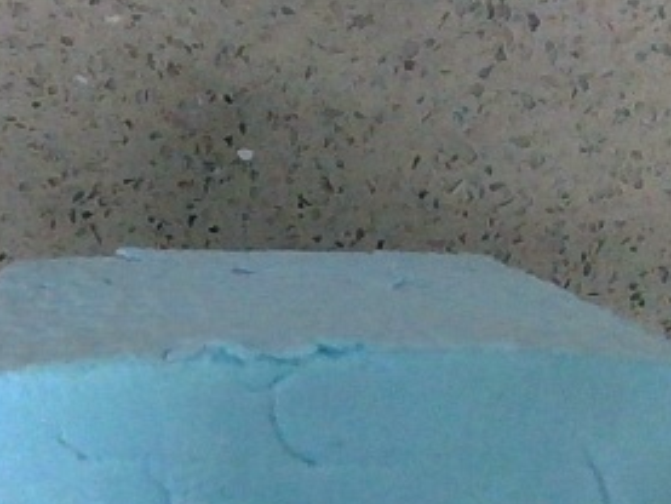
Query: the depth at the point at <299, 180>? (Unit: m) No need to be exact.
Result: 0.21
Query: the depth at the point at <650, 260>? (Unit: m) No need to be exact.
Result: 0.23
Query: the depth at the point at <480, 165>? (Unit: m) No need to be exact.
Result: 0.22
